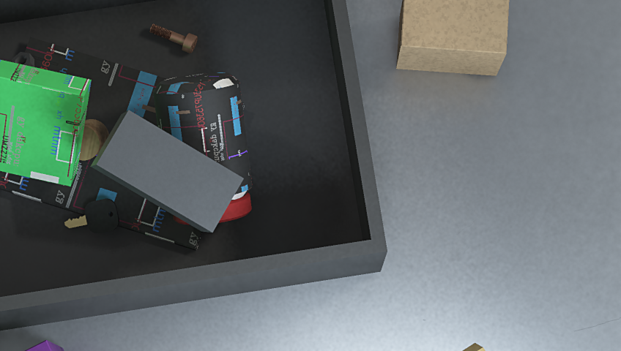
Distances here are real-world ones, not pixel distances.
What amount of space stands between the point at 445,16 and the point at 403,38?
0.037 m

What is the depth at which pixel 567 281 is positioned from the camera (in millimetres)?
1275

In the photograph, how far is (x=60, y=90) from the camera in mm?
1196

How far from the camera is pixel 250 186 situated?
123.1cm

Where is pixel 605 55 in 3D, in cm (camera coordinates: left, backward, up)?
(-24.2, -130.9, 9.8)

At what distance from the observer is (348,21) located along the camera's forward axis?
3.906 ft

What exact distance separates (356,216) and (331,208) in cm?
2.1

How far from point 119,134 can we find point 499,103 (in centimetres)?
33.3

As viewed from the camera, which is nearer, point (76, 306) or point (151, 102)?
point (76, 306)

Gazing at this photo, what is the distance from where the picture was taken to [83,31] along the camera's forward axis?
4.300 ft

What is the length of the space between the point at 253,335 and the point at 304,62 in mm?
226

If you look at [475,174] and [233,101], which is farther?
[475,174]

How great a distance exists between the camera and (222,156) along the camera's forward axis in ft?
3.955

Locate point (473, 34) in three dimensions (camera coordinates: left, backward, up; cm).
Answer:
(-12.6, -123.8, 11.0)

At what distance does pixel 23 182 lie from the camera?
4.190 feet

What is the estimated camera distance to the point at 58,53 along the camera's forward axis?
1297mm
